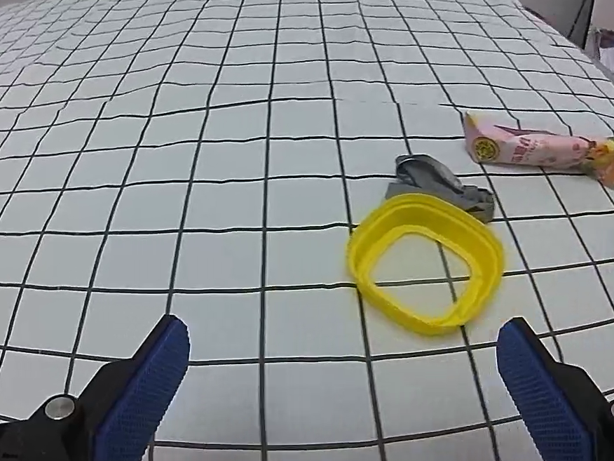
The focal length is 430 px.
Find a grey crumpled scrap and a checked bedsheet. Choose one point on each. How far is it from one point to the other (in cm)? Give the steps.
Grey crumpled scrap: at (439, 184), depth ≈ 24.4 cm
Checked bedsheet: at (134, 156), depth ≈ 26.6 cm
Offset in the image plane ≈ 19.8 cm
Depth offset = 26.6 − 24.4 = 2.2 cm
Distance = √(offset in the image plane² + depth offset²) = √(19.8² + 2.2²) = 19.9 cm
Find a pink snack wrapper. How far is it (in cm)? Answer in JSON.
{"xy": [547, 153], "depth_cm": 26.1}
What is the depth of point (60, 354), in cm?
16.5
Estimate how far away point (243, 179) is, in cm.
25.6
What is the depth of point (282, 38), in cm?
40.0
